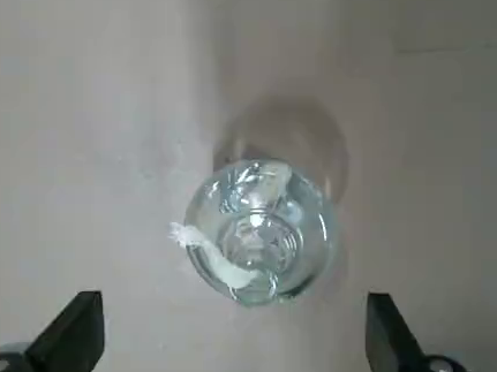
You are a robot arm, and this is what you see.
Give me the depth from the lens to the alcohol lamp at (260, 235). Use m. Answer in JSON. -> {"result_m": 0.206}
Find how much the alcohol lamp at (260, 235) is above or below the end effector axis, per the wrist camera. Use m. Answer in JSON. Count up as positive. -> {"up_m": 0.007}
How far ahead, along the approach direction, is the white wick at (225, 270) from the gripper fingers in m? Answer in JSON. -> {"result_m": 0.028}
